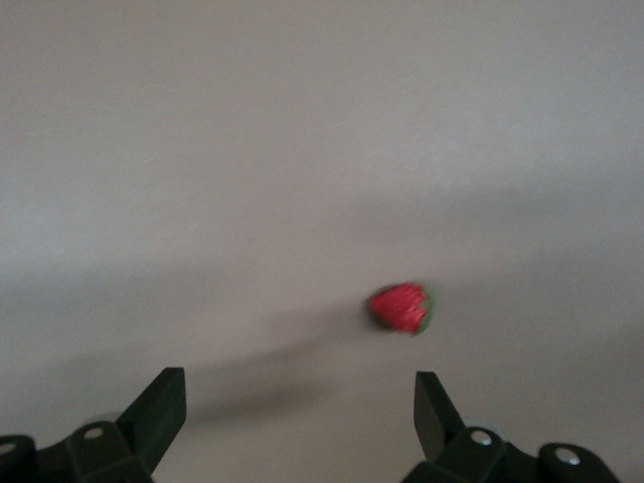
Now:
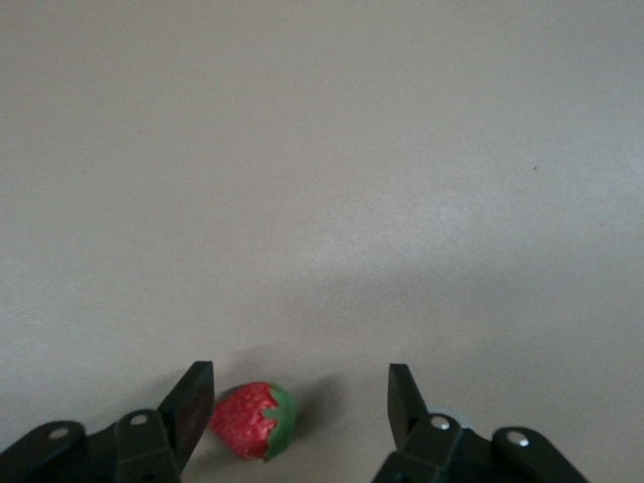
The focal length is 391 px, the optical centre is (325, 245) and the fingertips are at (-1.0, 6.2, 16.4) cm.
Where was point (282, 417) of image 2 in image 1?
[428, 308]
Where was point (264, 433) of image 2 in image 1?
[418, 317]
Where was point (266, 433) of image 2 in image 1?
[419, 317]
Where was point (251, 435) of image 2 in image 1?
[408, 318]
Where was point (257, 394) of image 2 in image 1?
[412, 292]
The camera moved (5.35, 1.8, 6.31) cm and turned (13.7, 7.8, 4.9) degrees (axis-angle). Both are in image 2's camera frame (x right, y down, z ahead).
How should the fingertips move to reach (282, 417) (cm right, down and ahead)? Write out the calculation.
Same point in image 1: (428, 308)
Lens distortion: small
Without the rotation = (428, 308) rotated by (-13.7, -7.8, -4.9) degrees = (387, 399)
Disparity in x = 387 − 282 = 105 px
Pixels from centre = 387 − 325 = 62 px
Depth = (focal length × move right − pixels from centre × move ahead) ÷ disparity = (391 × 5.35 − 62 × 6.31) ÷ 105 = (2091.85 − 391.22) ÷ 105 = 1700.63 ÷ 105 = 16.2 cm
Right of the camera = (x − centre x) × depth ÷ focal length = (282 − 325) × 16.2 ÷ 391 = -1.8 cm
Down from the camera = (y − centre y) × depth ÷ focal length = (417 − 245) × 16.2 ÷ 391 = 7.1 cm
From the fingertips = (right, down, depth) − fingertips = (-1.8, 7.1, 16.2) − (-1.0, 6.2, 16.4) = (-0.8, 0.9, -0.2) cm
Between the fingers? yes
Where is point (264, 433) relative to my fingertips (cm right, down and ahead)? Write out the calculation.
Same point in image 1: (418, 317)
Lens distortion: small
Without the rotation = (418, 317) rotated by (-13.7, -7.8, -4.9) degrees = (378, 410)
Disparity in x = 378 − 264 = 114 px
Pixels from centre = 378 − 325 = 53 px
Depth = (focal length × move right − pixels from centre × move ahead) ÷ disparity = (391 × 5.35 − 53 × 6.31) ÷ 114 = (2091.85 − 334.43) ÷ 114 = 1757.42 ÷ 114 = 15.4 cm
Right of the camera = (x − centre x) × depth ÷ focal length = (264 − 325) × 15.4 ÷ 391 = -2.4 cm
Down from the camera = (y − centre y) × depth ÷ focal length = (433 − 245) × 15.4 ÷ 391 = 7.4 cm
From the fingertips = (right, down, depth) − fingertips = (-2.4, 7.4, 15.4) − (-1.0, 6.2, 16.4) = (-1.4, 1.2, -1.0) cm
Between the fingers? maybe
